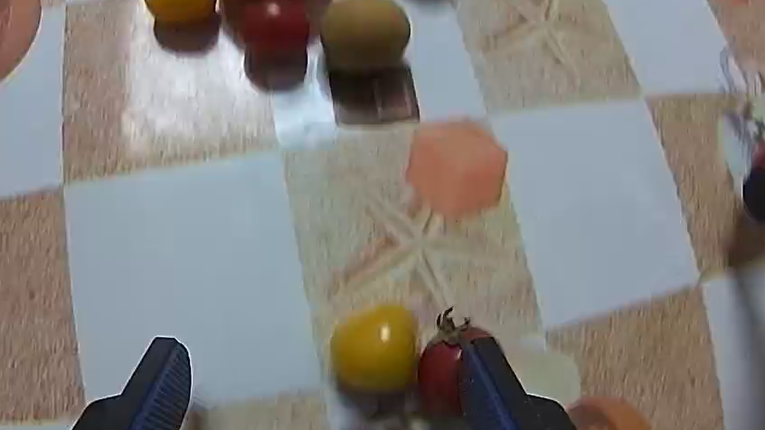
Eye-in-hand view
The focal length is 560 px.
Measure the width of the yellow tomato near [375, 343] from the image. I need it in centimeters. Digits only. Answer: 2.1
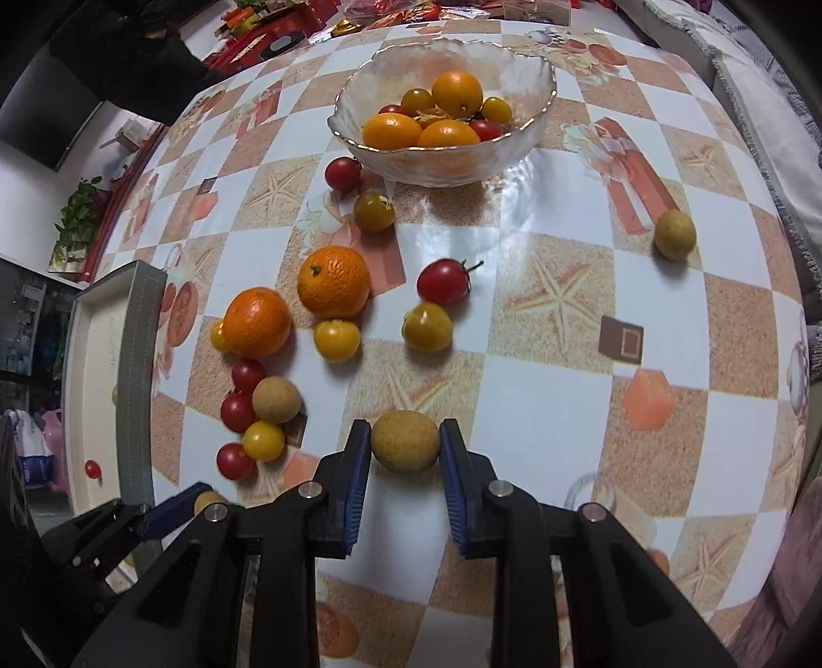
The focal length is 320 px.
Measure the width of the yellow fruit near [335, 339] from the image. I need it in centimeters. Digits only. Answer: 2.1
